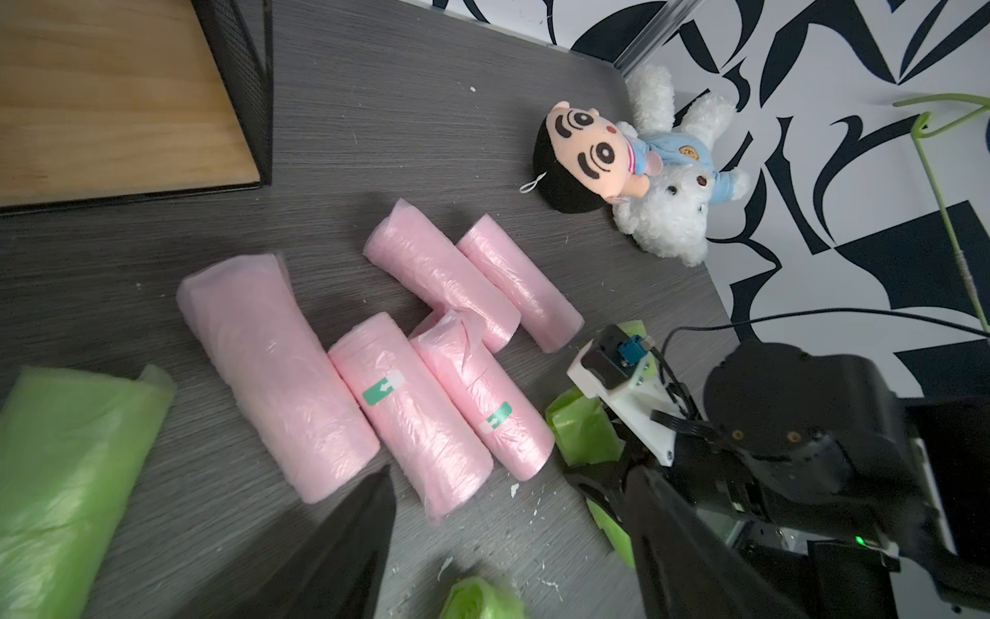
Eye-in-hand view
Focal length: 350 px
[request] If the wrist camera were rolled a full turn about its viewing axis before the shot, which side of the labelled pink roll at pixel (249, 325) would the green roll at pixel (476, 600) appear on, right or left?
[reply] right
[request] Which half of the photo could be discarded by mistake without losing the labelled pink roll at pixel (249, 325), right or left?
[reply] right
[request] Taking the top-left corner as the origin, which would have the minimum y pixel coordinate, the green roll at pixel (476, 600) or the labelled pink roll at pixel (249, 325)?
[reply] the labelled pink roll
